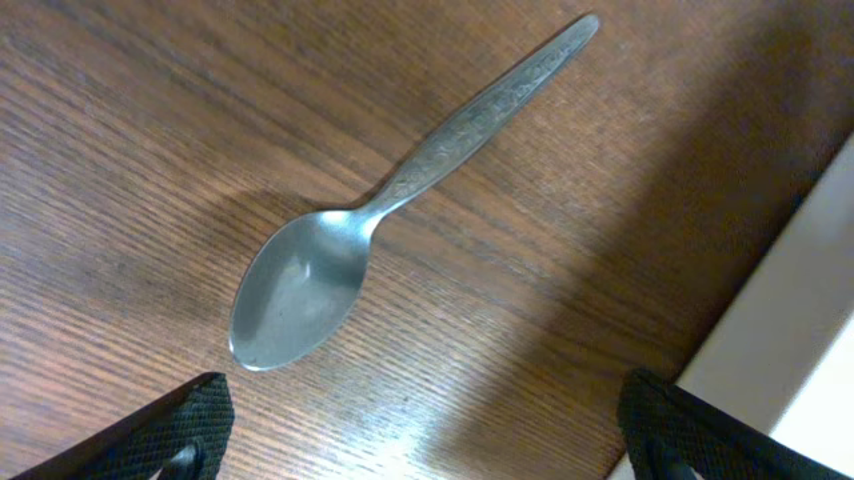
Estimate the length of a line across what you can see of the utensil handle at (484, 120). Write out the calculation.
Real size ≈ 1.1 cm
Opposite edges: (470, 103), (495, 132)
Size in pixels = √((495 - 470)² + (132 - 103)²) = 38 px
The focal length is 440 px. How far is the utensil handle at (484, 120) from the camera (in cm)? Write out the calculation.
Depth = focal length · real size / size in pixels = 440 · 1.1 / 38 = 12.7 cm
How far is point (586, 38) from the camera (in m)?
0.13
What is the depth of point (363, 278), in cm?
12.1
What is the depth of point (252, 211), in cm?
11.1
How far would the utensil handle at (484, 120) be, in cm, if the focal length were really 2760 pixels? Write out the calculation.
Depth = focal length · real size / size in pixels = 2760 · 1.1 / 38 = 79.9 cm
